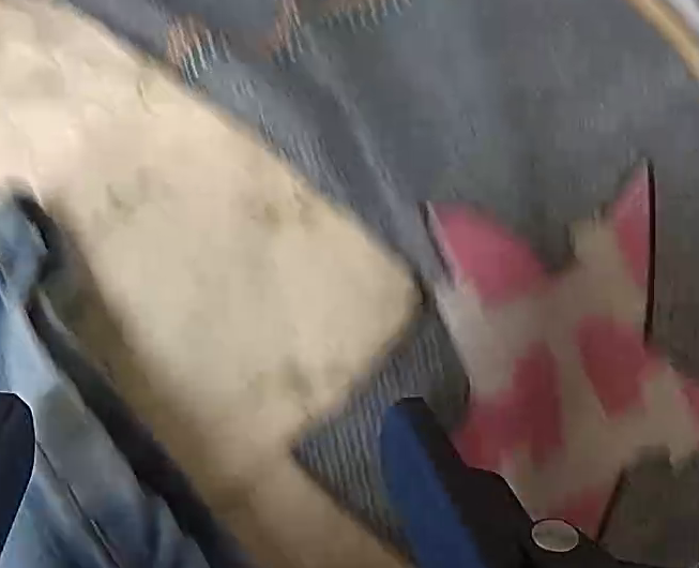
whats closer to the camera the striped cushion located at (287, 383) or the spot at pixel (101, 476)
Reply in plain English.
The camera can't see the striped cushion from here.
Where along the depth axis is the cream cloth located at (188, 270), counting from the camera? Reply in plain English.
The camera is 162 mm from the cream cloth located at (188, 270).
